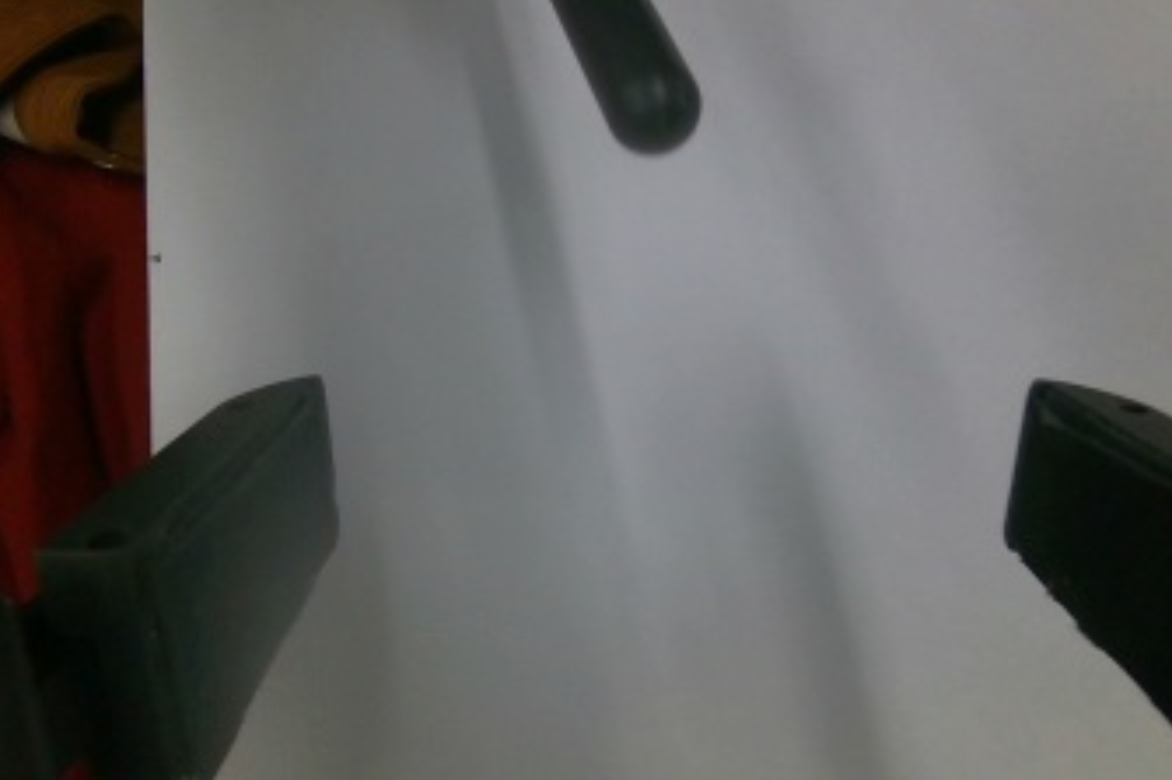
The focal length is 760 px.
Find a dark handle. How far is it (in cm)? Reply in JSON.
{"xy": [641, 78], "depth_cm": 8.9}
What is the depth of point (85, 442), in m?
0.21
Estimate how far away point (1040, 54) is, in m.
0.18
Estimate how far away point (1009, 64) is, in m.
0.18
